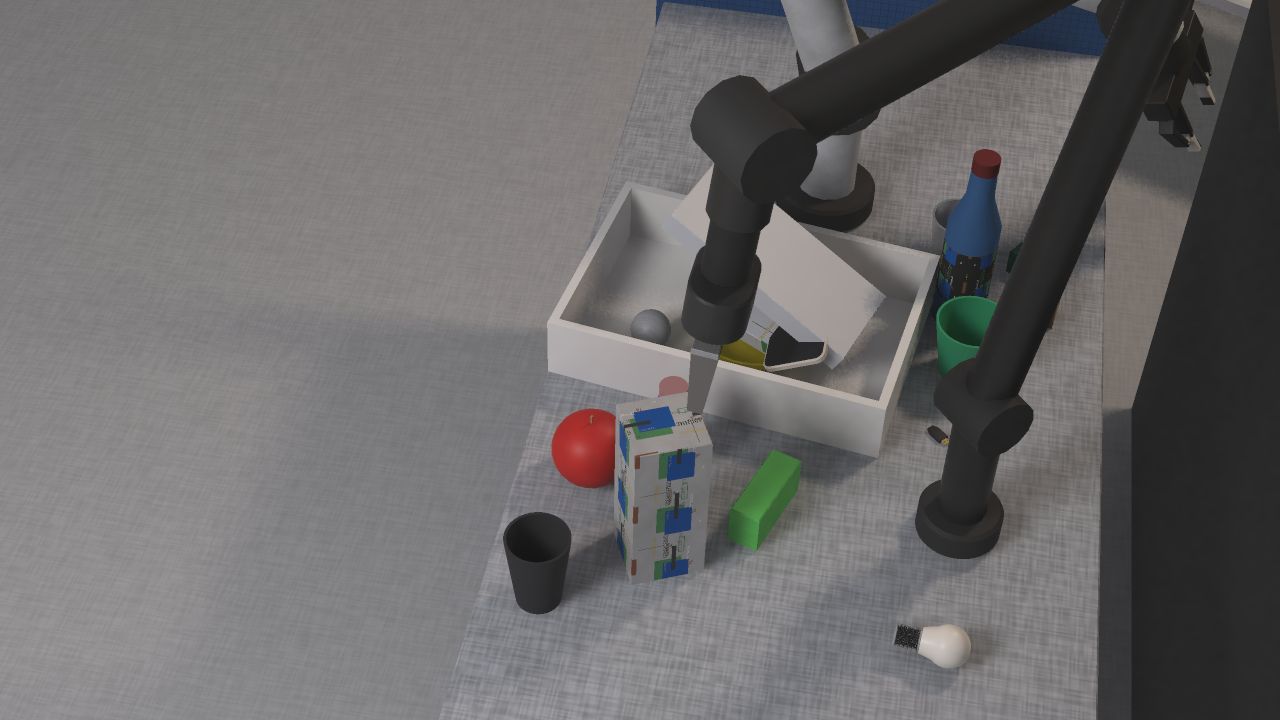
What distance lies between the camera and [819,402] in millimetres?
2012

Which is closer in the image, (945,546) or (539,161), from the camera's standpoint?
(945,546)

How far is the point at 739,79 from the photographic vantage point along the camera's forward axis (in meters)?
1.411

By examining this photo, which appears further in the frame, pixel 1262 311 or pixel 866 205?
pixel 866 205

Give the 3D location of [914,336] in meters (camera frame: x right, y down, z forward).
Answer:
(0.304, -0.026, 2.098)

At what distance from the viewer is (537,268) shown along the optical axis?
324.7 centimetres

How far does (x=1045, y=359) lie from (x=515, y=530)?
67.6 centimetres

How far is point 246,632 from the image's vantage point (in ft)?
8.809

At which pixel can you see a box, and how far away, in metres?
(661,487), 1.814 metres

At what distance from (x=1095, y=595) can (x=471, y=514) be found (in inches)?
46.40

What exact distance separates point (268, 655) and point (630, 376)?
2.838 feet

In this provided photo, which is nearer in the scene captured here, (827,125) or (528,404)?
(827,125)

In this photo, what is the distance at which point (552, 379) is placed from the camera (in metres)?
2.112

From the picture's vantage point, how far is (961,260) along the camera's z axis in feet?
6.920

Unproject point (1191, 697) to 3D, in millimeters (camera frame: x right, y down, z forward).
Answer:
(647, 396, 2223)

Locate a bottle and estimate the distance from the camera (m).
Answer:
(971, 235), 2.083 m

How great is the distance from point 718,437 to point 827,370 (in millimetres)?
162

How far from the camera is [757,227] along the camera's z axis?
1.444 m

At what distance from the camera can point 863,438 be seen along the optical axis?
2.026 meters
